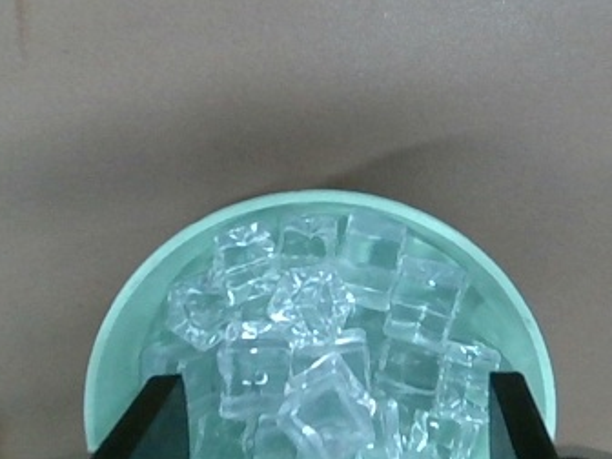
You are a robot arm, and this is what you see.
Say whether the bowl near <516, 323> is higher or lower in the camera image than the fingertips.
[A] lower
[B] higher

[B] higher

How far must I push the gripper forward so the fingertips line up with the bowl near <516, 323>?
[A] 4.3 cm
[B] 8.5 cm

[A] 4.3 cm

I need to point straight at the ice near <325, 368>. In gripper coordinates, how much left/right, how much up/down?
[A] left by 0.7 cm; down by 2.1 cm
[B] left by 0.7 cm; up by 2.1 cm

[A] left by 0.7 cm; down by 2.1 cm

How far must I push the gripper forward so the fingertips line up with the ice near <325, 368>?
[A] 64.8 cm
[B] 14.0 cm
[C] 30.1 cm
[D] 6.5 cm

[D] 6.5 cm

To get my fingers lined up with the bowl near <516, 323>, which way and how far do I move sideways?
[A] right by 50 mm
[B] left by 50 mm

[A] right by 50 mm

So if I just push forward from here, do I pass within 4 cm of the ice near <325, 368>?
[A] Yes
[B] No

[A] Yes

